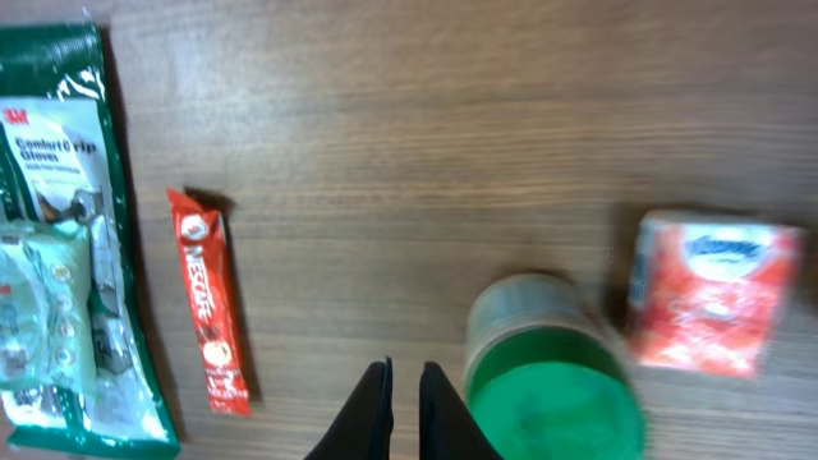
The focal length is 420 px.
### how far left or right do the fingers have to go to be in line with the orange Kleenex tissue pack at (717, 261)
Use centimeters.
14 centimeters to the right

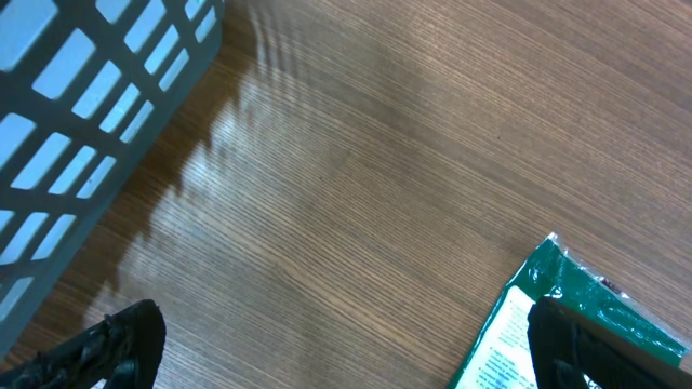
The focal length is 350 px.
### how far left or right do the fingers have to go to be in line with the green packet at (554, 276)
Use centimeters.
15 centimeters to the right

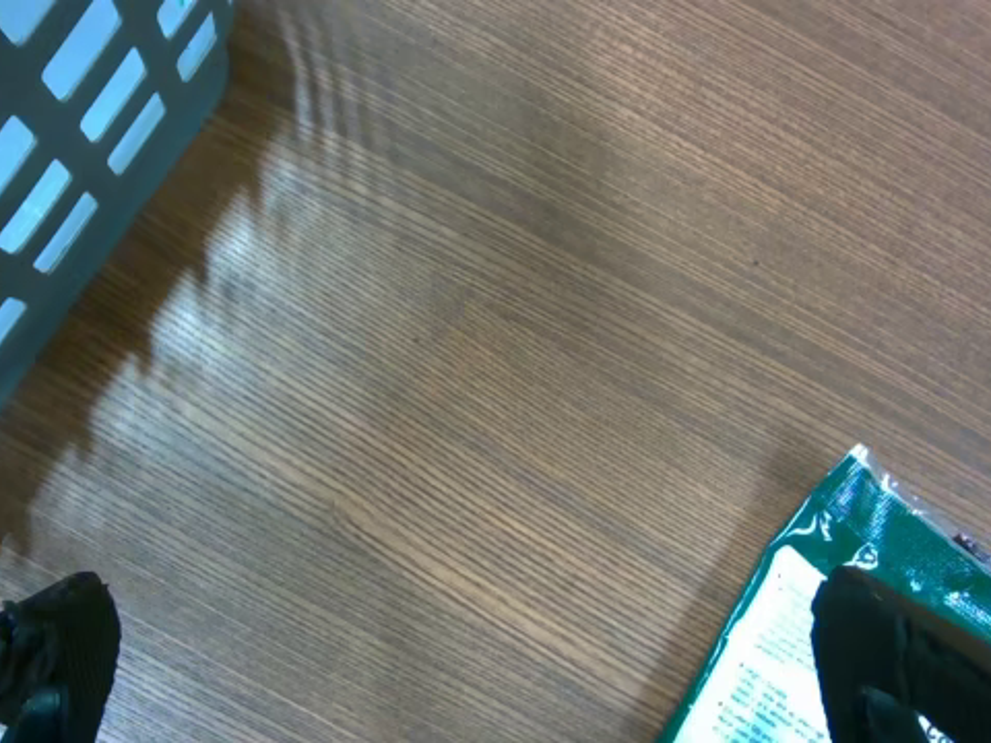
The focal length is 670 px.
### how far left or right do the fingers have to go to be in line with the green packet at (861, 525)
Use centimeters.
15 centimeters to the right

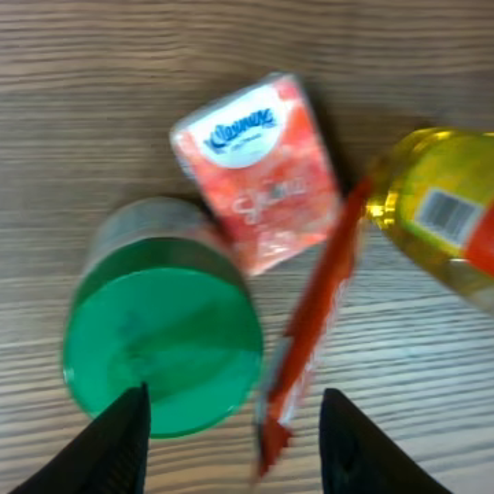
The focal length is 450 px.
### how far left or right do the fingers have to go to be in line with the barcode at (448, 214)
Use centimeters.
8 centimeters to the right

